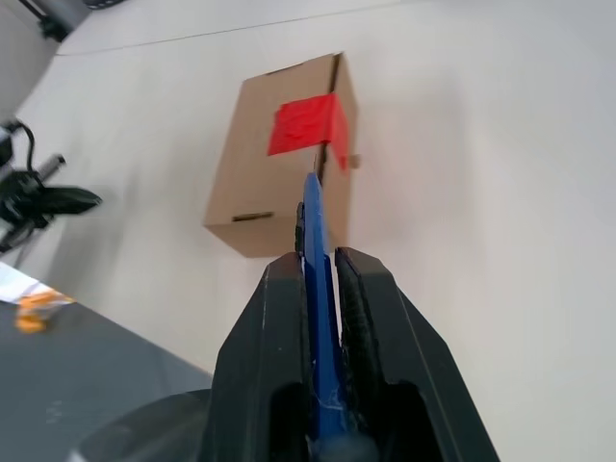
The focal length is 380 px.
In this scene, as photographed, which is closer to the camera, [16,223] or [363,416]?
[363,416]

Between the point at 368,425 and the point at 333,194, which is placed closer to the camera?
the point at 368,425

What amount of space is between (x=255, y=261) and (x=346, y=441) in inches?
10.40

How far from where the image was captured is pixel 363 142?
1.050 feet

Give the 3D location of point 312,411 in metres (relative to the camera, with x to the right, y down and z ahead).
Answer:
(0.002, 0.030, 0.062)

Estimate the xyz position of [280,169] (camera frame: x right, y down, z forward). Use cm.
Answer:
(-1.4, -4.0, 25.9)

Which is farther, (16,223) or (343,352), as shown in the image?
(16,223)

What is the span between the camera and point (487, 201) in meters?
0.250

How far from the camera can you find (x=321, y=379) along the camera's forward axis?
0.066 m

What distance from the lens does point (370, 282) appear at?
73 millimetres

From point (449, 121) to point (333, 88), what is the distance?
0.311 ft

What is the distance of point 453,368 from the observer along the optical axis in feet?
0.200

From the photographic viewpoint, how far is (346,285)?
0.079 m

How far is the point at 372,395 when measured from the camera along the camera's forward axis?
2.37 inches

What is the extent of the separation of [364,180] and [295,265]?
0.231 m

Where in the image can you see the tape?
(308, 122)

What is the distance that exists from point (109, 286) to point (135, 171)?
0.144 m

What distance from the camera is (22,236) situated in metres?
0.379

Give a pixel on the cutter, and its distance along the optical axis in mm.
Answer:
[316, 231], 94 mm
